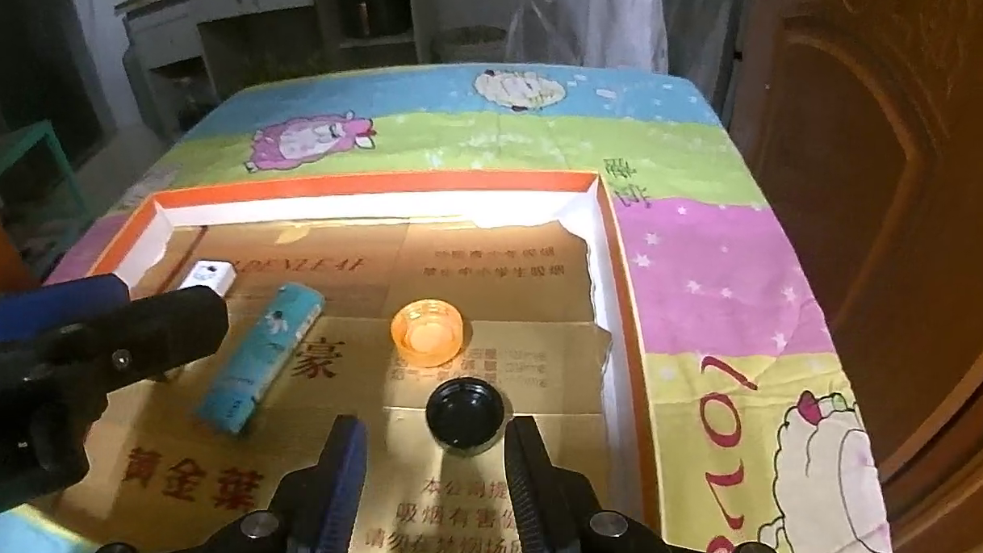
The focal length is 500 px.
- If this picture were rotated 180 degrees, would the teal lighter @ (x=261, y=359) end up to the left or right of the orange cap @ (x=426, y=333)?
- right
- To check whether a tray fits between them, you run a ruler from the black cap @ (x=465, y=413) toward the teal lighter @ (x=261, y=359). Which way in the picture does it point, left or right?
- left
